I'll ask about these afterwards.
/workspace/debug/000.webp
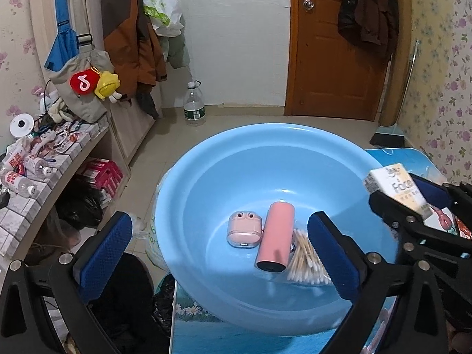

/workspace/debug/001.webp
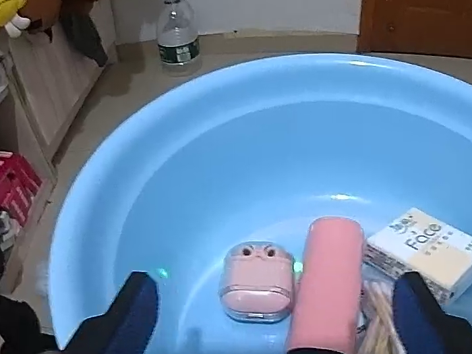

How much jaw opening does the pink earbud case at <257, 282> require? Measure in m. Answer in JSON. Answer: {"estimate_m": 0.040}
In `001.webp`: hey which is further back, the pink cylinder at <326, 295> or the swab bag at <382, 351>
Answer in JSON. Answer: {"estimate": "pink cylinder"}
